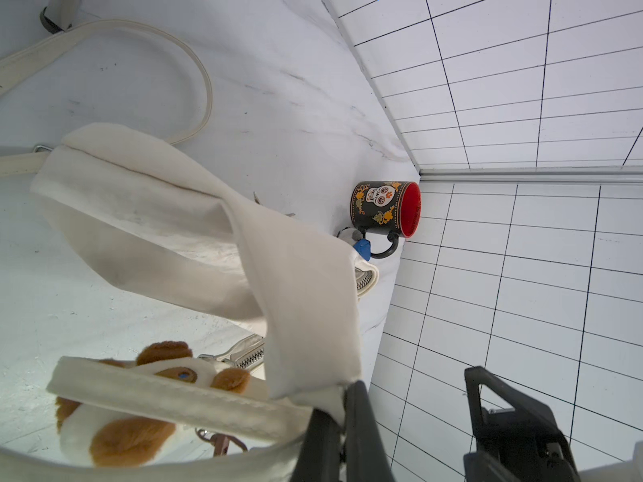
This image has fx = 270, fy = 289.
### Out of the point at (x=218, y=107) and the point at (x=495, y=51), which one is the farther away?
the point at (x=495, y=51)

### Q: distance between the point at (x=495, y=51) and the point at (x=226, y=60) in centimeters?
41.0 cm

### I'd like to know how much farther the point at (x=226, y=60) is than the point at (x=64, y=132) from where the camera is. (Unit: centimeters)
9.3 cm

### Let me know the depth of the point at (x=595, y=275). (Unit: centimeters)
57.2 cm

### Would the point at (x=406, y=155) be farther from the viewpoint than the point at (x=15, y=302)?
yes

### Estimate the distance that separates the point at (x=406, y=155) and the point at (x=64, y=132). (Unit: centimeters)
71.2 cm

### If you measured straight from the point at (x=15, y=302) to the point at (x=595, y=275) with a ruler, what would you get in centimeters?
91.0 cm

